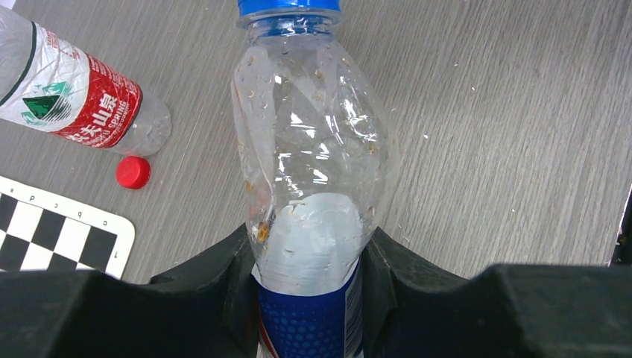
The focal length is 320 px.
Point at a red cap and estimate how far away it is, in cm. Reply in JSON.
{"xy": [135, 169], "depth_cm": 30.1}
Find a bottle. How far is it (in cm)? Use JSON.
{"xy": [68, 97], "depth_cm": 21.7}
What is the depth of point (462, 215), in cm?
22.4
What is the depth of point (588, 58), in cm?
22.1
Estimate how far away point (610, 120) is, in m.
0.210
